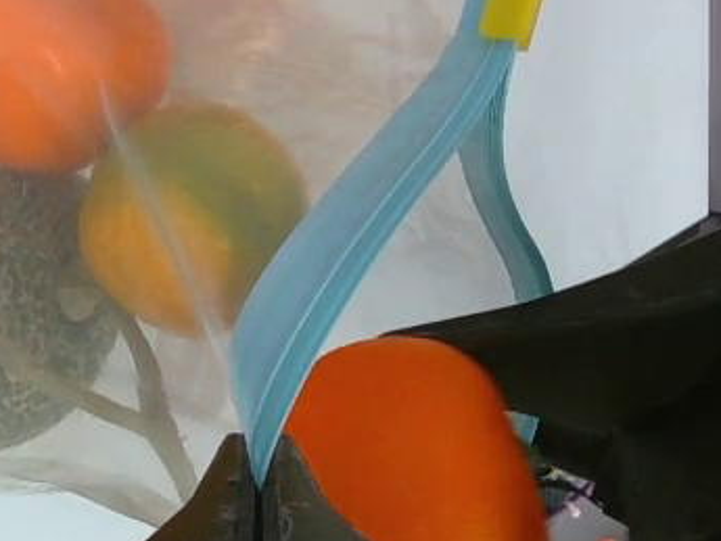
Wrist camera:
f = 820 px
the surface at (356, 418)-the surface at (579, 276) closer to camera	surface at (356, 418)
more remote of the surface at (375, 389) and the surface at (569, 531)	surface at (569, 531)
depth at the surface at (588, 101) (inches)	23.7
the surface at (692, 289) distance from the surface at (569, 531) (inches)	21.8
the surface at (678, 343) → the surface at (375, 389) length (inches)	2.8
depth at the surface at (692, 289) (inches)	7.5
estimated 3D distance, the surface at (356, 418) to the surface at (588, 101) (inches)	18.5
